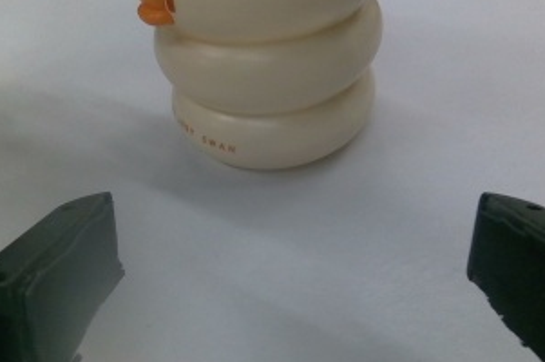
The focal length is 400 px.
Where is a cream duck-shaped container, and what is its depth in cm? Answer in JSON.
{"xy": [268, 29], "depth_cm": 13.4}
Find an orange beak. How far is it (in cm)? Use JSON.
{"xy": [156, 2], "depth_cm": 13.5}
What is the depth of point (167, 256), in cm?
16.2
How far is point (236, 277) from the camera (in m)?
0.152
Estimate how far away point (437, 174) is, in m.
0.177
